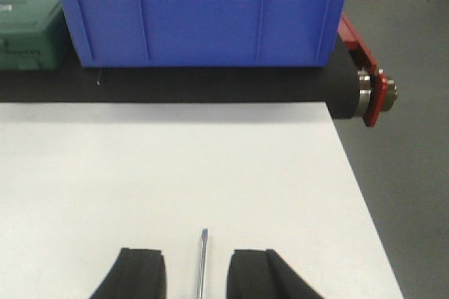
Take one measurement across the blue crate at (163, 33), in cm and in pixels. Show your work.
True size ~ 44.1 cm
Edges: (71, 33), (336, 33)
Apparent size = 336 - 71 = 265 px
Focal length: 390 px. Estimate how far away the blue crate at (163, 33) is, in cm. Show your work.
Depth = focal length * true size / apparent size = 390 * 44.1 / 265 = 64.9 cm
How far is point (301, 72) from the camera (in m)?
0.681
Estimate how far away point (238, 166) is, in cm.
54.7
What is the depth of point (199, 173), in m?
0.538
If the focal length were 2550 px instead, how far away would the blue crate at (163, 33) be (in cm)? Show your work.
Depth = focal length * true size / apparent size = 2550 * 44.1 / 265 = 424.4 cm
